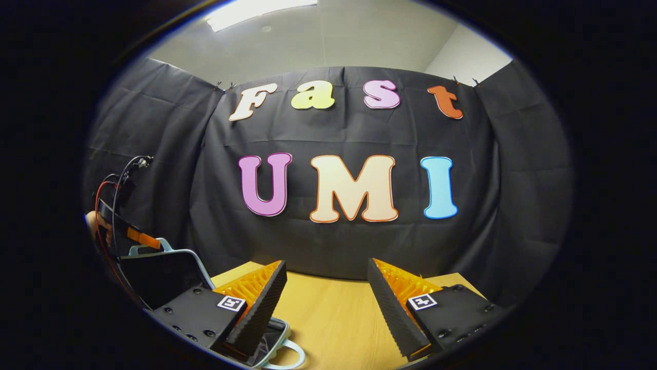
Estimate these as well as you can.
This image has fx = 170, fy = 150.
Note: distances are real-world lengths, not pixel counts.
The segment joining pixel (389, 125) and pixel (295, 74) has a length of 29in.
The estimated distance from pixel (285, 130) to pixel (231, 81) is 39in.
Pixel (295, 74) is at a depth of 32in.
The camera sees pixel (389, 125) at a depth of 27in.
